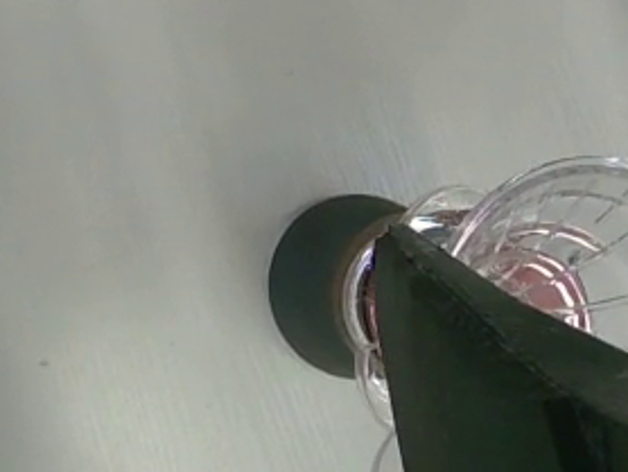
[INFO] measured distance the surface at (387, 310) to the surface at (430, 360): 2.4 centimeters
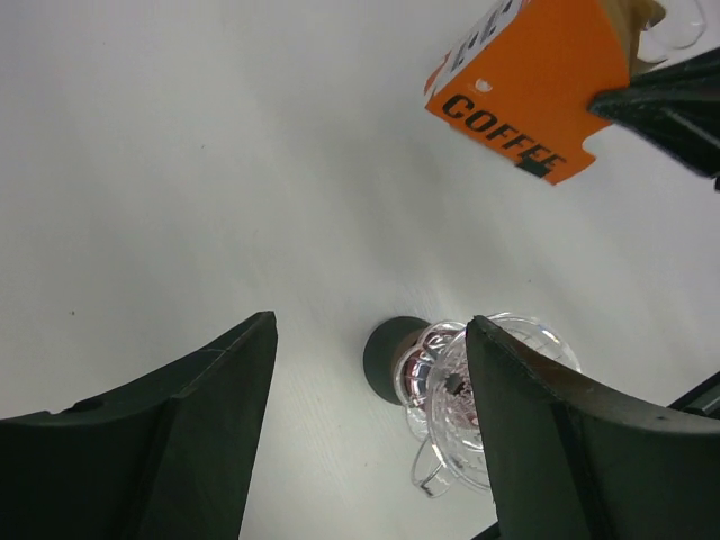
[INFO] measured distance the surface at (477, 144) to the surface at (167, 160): 33.1 centimeters
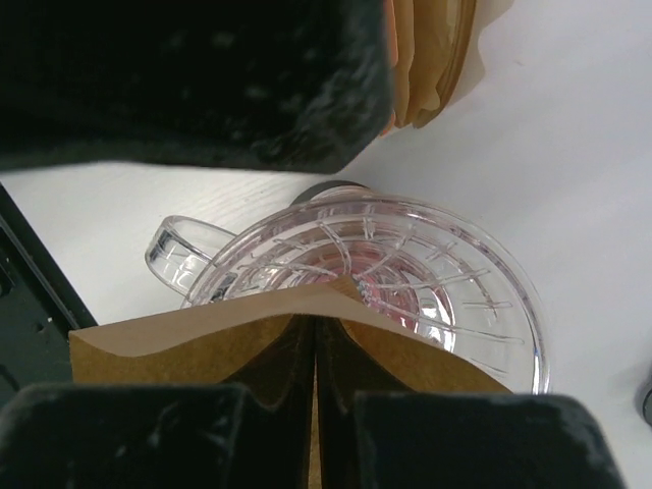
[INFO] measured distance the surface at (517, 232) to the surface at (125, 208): 30.3 centimeters
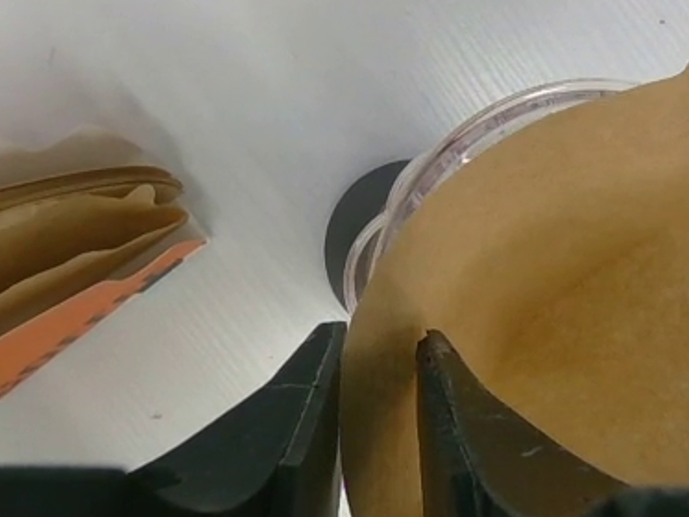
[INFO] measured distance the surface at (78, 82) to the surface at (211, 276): 11.0 centimeters
